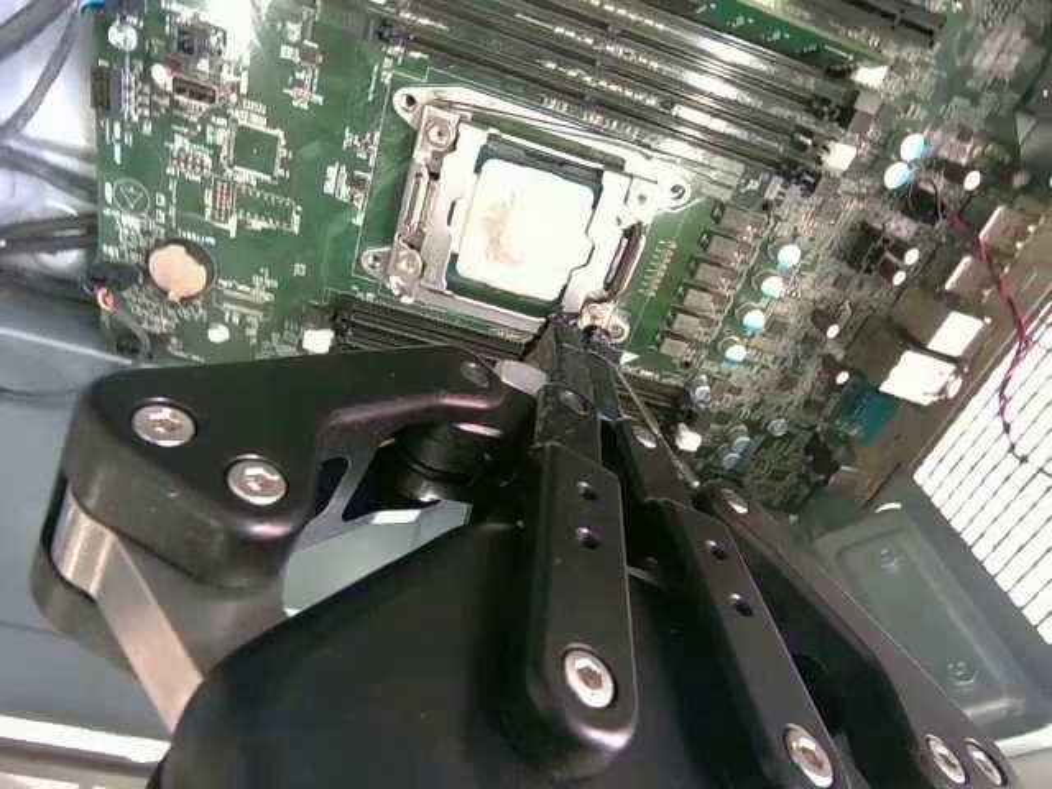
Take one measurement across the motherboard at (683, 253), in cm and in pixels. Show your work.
Actual span: about 32.0 cm
Edges: (99, 253), (1016, 253)
Span in the image = 1016 - 99 = 917 px
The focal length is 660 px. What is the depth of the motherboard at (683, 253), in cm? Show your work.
Depth = focal length * actual span / span in the image = 660 * 32.0 / 917 = 23.0 cm
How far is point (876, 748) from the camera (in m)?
0.081
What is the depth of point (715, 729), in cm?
7.0
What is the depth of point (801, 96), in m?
0.204
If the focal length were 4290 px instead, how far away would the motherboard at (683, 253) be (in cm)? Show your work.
Depth = focal length * actual span / span in the image = 4290 * 32.0 / 917 = 149.7 cm
